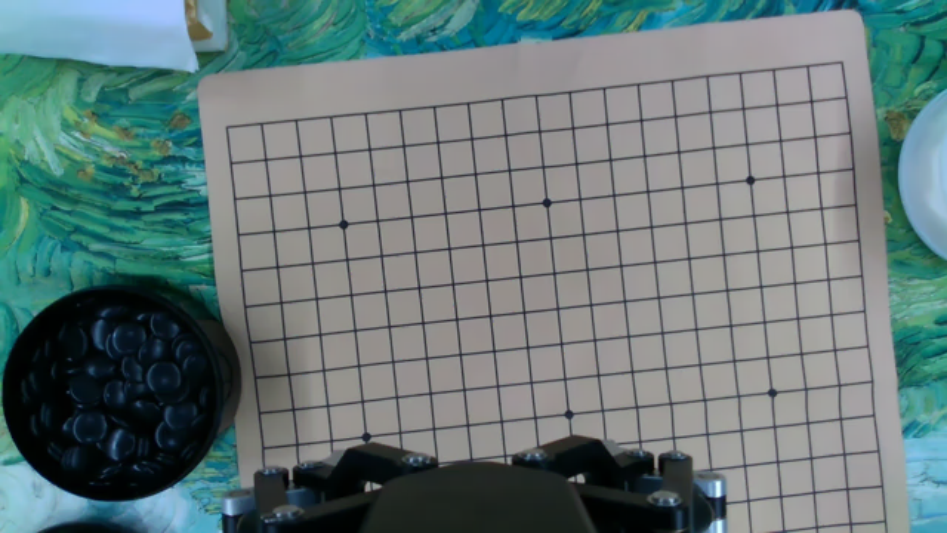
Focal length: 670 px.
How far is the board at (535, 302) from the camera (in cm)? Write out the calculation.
True size ≈ 44.0 cm
Edge pixels: (228, 331), (885, 270)
Size in pixels = sqrt((885 - 228)^2 + (331 - 270)^2) = 660 px
Depth = focal length * true size / size in pixels = 670 * 44.0 / 660 = 44.7 cm
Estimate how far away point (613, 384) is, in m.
0.449
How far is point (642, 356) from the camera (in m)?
0.449
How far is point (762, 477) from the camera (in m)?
0.452
